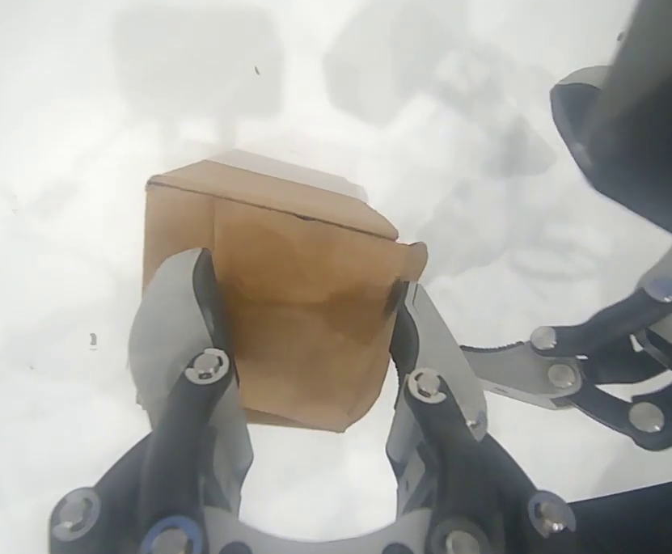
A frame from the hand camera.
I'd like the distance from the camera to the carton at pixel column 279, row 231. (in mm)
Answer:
About 122 millimeters
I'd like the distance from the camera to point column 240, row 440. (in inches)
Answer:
About 3.6 inches
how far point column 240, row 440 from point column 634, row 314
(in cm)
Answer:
About 10.9 centimeters
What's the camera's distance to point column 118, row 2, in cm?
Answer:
About 15.6 centimeters
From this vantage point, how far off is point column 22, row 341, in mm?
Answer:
About 207 millimeters
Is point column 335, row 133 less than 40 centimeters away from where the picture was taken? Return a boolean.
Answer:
True
